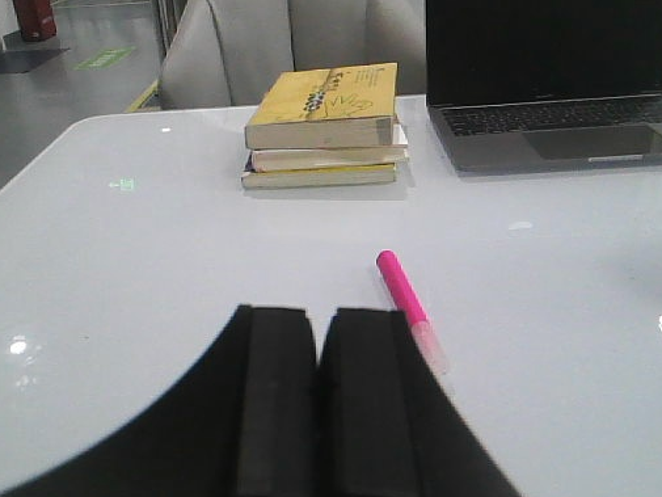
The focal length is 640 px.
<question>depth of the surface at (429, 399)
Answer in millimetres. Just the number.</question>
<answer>90</answer>
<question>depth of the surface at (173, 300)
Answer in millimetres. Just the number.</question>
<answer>469</answer>
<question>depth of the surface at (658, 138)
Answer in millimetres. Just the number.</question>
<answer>667</answer>
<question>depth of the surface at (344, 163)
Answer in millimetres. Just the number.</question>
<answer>630</answer>
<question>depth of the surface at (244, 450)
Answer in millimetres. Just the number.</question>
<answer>79</answer>
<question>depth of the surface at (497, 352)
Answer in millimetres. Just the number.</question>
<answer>398</answer>
